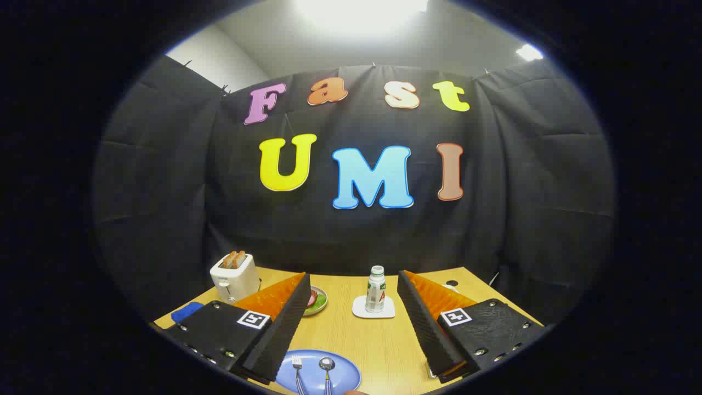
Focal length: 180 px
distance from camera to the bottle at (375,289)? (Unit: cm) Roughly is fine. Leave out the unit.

47

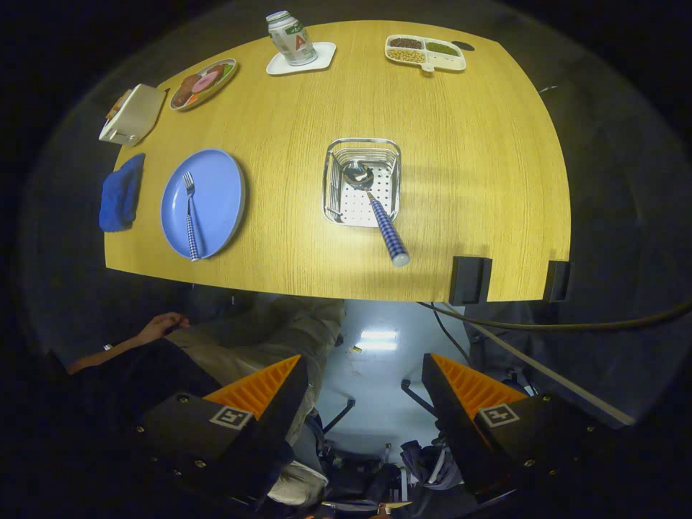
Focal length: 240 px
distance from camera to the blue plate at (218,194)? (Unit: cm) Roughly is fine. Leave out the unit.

34

